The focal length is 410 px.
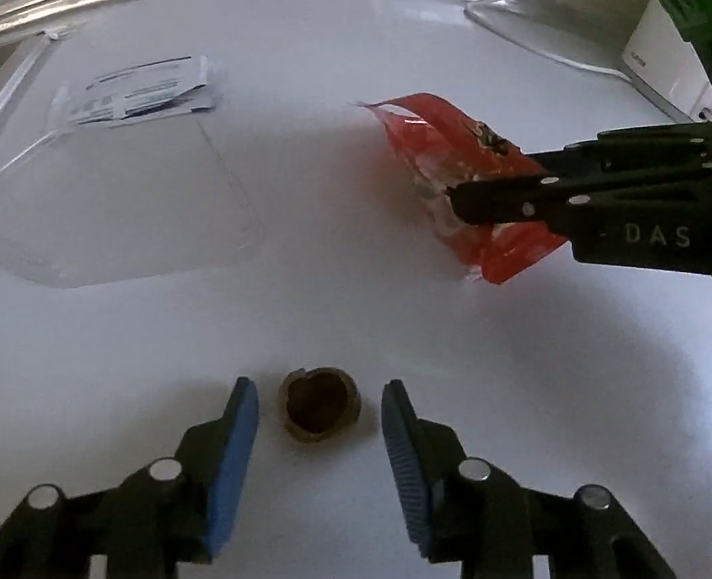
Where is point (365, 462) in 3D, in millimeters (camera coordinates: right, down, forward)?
(4, 53, 118)

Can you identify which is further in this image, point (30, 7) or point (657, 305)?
point (30, 7)

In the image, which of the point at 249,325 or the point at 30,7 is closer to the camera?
the point at 249,325

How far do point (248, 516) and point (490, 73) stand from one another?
0.327 m

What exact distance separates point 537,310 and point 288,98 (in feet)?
0.565

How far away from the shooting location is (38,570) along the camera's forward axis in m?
0.040

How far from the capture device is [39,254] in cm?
13.6

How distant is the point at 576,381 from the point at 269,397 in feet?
0.388

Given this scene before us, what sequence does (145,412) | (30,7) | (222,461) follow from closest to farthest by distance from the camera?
(222,461), (145,412), (30,7)

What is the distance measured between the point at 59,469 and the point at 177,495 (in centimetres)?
6.9

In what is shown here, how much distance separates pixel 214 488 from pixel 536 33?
20.90 inches

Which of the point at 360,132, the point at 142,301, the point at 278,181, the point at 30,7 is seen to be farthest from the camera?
the point at 30,7

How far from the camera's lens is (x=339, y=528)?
10.6 cm

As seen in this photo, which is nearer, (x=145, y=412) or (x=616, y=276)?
(x=145, y=412)

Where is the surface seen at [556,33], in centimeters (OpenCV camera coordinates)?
(26.9, -32.9, 41.6)

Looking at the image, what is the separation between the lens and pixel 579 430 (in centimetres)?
13.5

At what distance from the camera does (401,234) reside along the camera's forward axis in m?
0.171

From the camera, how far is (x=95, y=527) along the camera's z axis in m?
0.059

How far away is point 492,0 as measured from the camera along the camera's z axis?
0.408 m

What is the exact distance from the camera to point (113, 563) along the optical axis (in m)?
0.046

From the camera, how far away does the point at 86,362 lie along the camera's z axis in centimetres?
11.8

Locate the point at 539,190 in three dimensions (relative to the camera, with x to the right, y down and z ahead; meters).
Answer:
(0.065, -0.035, 0.133)
